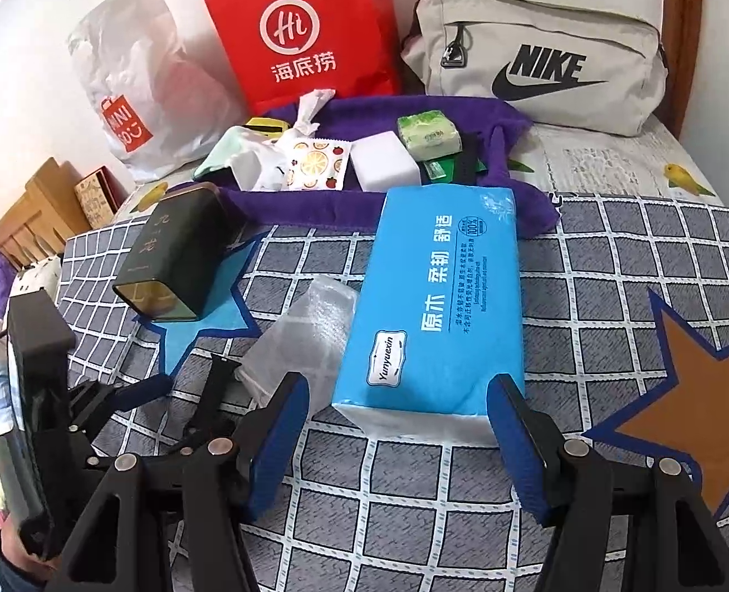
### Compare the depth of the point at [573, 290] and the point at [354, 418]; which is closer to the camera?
The point at [354, 418]

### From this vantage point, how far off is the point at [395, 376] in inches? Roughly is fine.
About 6 inches

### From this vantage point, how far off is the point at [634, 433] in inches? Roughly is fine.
About 5 inches

